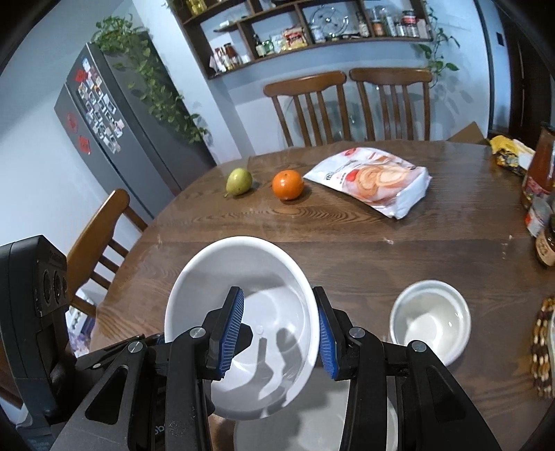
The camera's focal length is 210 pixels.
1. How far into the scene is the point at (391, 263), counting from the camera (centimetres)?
roughly 25.7 cm
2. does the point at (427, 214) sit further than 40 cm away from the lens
no
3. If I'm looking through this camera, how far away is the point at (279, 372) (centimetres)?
roughly 12.6 cm
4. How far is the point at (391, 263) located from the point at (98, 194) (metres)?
roughly 2.054 m
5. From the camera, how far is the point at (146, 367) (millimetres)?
roughly 59 mm
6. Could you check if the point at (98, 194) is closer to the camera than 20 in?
no
